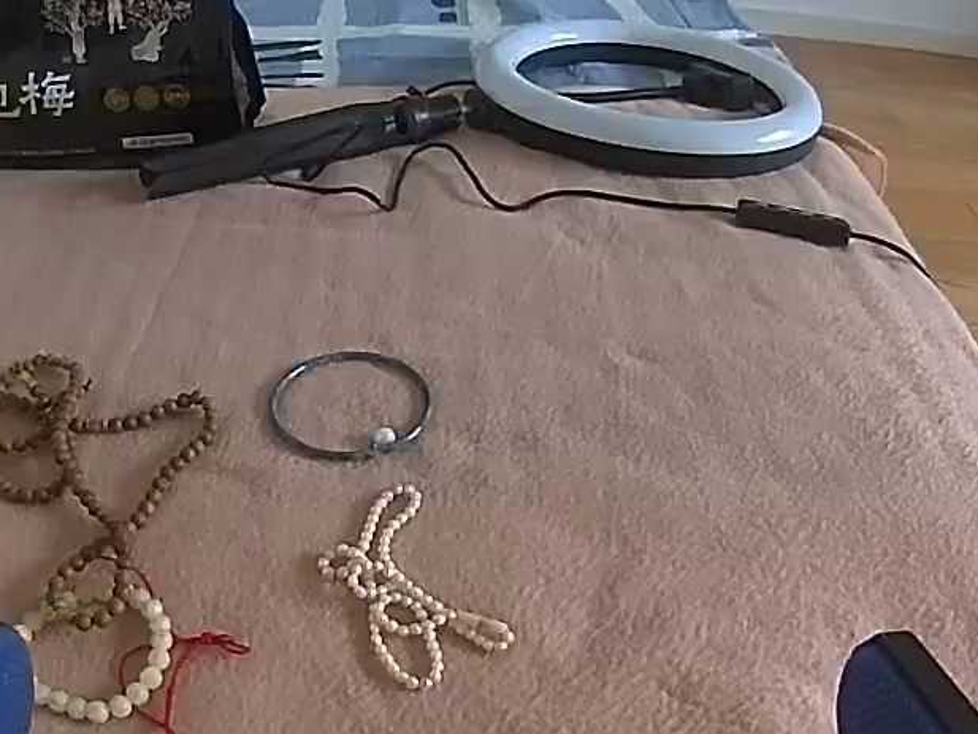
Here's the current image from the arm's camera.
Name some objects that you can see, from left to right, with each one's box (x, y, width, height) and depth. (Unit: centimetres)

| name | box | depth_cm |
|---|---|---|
| pearl necklace | [317, 484, 198, 209] | 34.6 |
| white ring light | [472, 22, 352, 152] | 57.9 |

